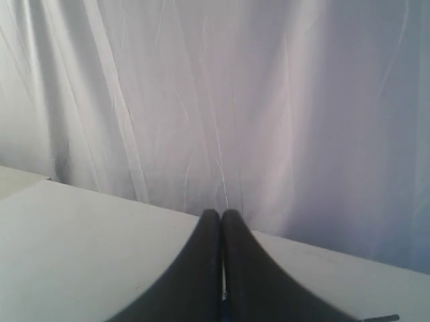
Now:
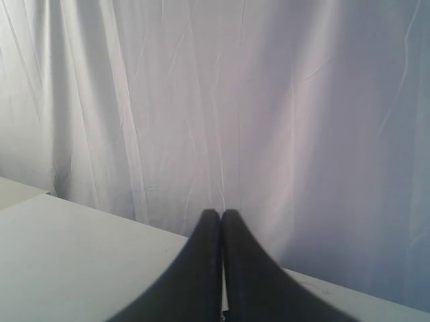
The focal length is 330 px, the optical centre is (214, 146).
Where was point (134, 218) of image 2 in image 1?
[135, 198]
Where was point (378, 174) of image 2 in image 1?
[379, 137]
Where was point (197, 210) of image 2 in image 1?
[196, 186]
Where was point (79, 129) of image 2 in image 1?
[72, 113]
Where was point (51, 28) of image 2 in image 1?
[32, 9]
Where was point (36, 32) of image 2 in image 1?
[18, 14]
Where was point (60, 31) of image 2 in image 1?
[42, 11]
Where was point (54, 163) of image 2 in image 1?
[52, 149]
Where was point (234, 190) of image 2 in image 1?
[232, 164]
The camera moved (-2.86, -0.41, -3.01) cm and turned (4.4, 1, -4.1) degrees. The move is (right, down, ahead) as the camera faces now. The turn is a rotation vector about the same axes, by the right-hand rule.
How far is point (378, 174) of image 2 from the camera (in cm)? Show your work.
Same point in image 1: (379, 137)
Lens distortion: small
With the camera's turn undone = (379, 137) rotated by (-4.4, -1, 4.1) degrees = (372, 174)
Parallax in x = 372 - 378 = -6 px, too small to triangulate
Depth ≈ 72.2 cm
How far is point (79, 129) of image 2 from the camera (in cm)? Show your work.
Same point in image 1: (72, 113)
Lens distortion: small
With the camera's turn undone = (72, 113) rotated by (-4.4, -1, 4.1) degrees = (68, 128)
Parallax in x = 68 - 79 = -11 px
Pixels from centre = 68 - 214 = -146 px
Depth = (focal length × move right - pixels from centre × move ahead) / parallax = (330 × (-2.86) - (-146) × (-3.01)) / (-11) = (-943.8 - 439.46) / (-11) = -1383.26 / (-11) = 125.8 cm
